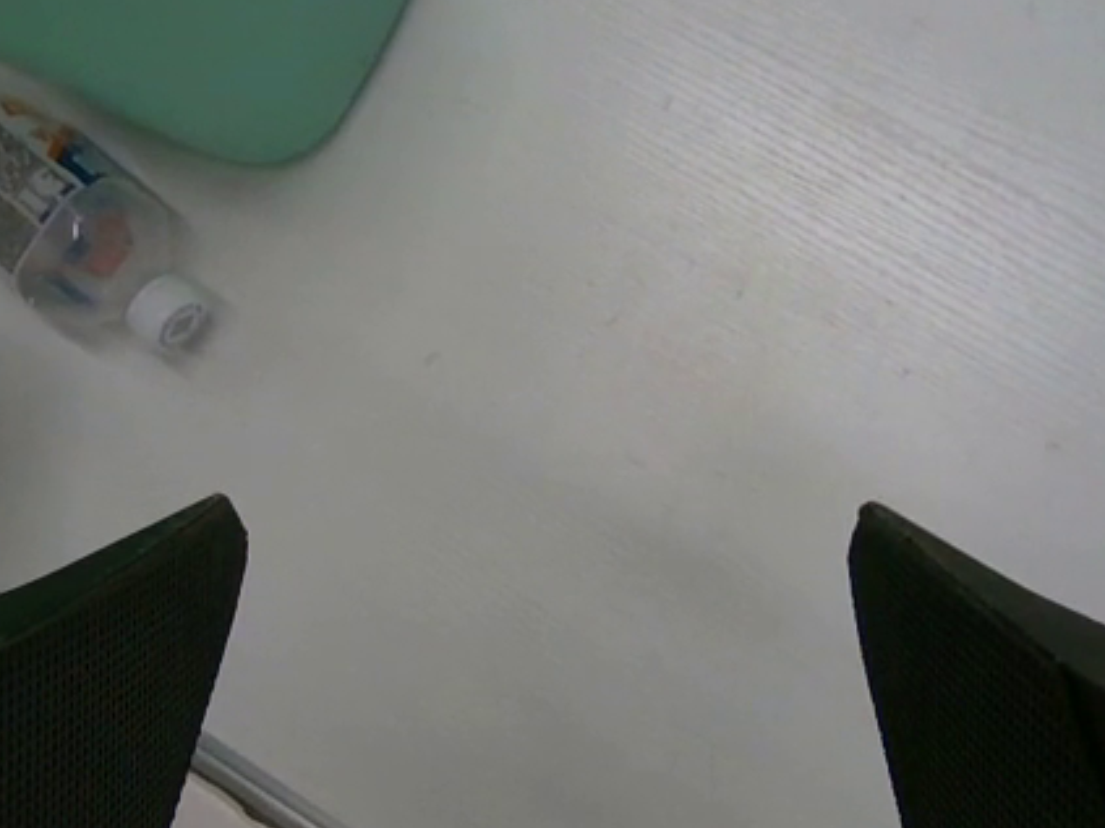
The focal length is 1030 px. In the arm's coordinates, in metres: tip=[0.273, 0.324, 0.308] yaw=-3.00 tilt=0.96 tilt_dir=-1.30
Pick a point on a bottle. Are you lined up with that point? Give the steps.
Bottle: at (6, 176)
Spot straight below the gripper: (695, 491)
Error right in the picture ≈ -0.283 m
Error up in the picture ≈ 0.129 m
Picture right, in the arm's axes = (cos(yaw), sin(yaw)) = (cos(-3.00), sin(-3.00)) = (-0.990, -0.141)
Picture up, in the arm's axes = (-sin(yaw), cos(yaw)) = (0.141, -0.990)
Move = error right × picture right + error up × picture up = -0.283 × (-0.990, -0.141) + 0.129 × (0.141, -0.990) = (0.298, -0.088) m
New position = tip + move = (0.273, 0.324) + (0.298, -0.088) = (0.571, 0.236) m
Length of the move = √(0.298² + (-0.088)²) = 0.311 m
Lined up (within 0.02 m)? 0.311 ≥ 0.02, so no
